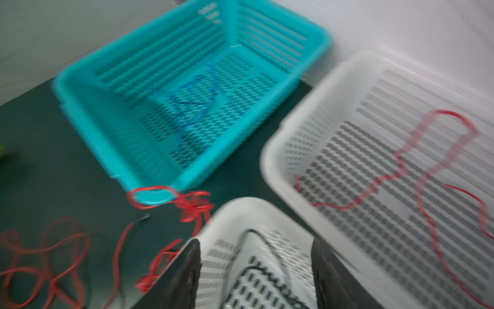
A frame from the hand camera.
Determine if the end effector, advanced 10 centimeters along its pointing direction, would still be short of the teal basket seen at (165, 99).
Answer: Yep.
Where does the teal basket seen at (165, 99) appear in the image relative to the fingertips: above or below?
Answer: Above.
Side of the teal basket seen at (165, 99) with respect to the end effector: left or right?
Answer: Left.
